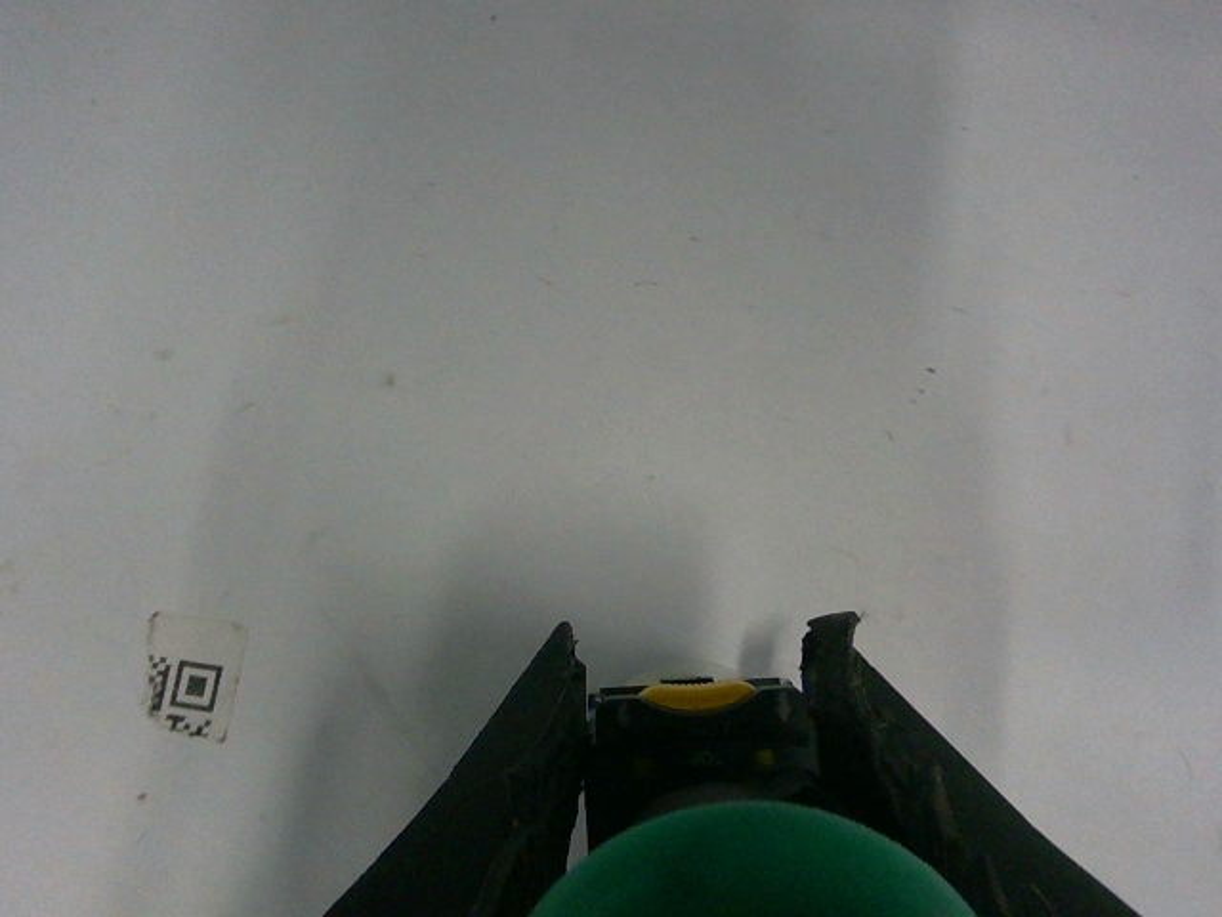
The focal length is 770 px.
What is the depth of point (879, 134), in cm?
14.1
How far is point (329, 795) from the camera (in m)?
0.122
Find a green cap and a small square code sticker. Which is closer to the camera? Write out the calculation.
Green cap: at (722, 858), depth ≈ 6.2 cm
Small square code sticker: at (193, 650), depth ≈ 12.6 cm
Compare the depths: 6.2 < 12.6
Answer: green cap
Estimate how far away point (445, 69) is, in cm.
14.4
